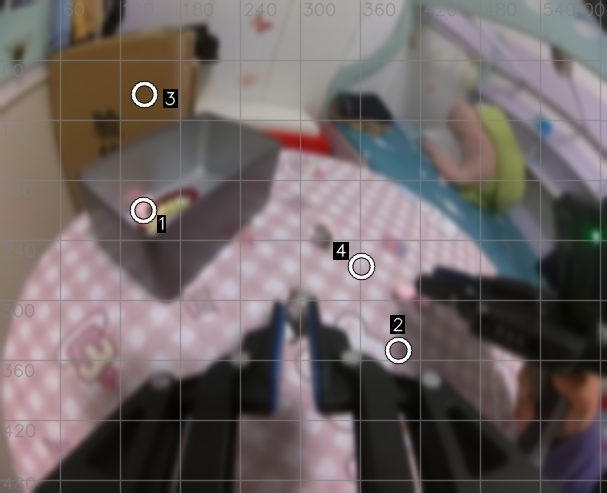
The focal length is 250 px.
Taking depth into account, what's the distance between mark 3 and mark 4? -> Roughly 734 mm.
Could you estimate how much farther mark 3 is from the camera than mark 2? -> About 337 mm.
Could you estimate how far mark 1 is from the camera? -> Its depth is about 188 mm.
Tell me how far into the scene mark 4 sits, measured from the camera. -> About 229 mm.
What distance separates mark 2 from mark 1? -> I'd say 244 mm.
